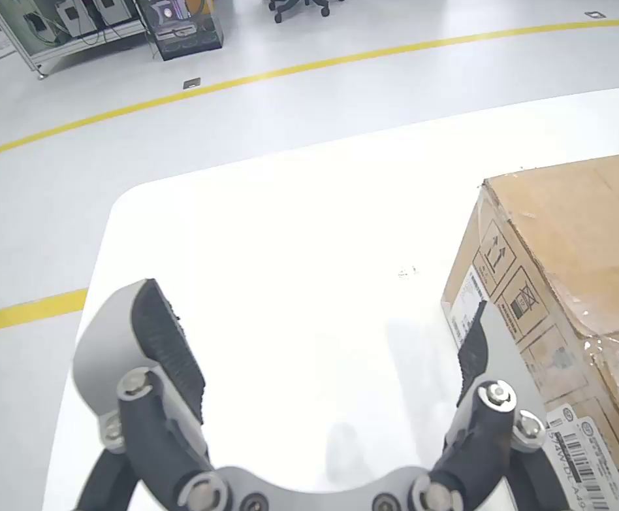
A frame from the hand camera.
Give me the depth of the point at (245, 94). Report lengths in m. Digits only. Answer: 1.94
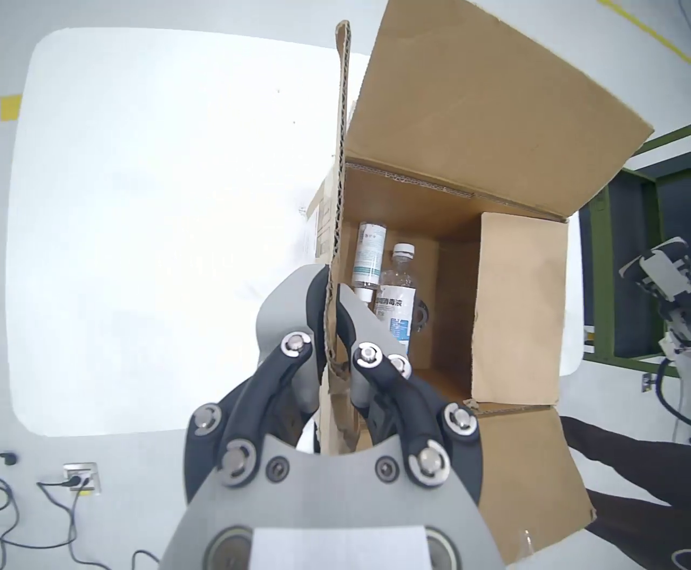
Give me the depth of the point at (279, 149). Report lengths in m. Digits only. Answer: 0.39
